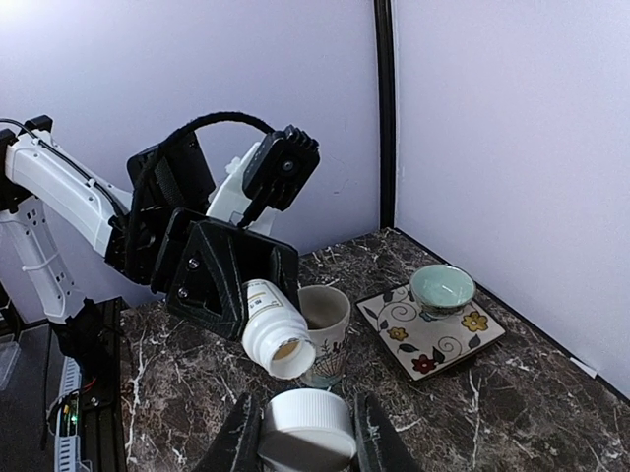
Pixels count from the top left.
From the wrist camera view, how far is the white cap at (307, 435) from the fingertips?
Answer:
About 1.7 cm.
